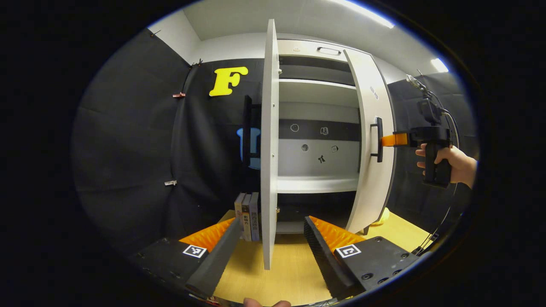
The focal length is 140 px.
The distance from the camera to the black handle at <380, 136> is 0.318 m.
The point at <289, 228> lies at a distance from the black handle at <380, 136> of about 0.490 m.
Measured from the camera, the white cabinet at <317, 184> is 0.501 m away.
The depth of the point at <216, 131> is 0.832 m.
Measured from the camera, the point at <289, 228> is 0.460 m away.
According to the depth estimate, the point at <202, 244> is 0.075 m from the camera.
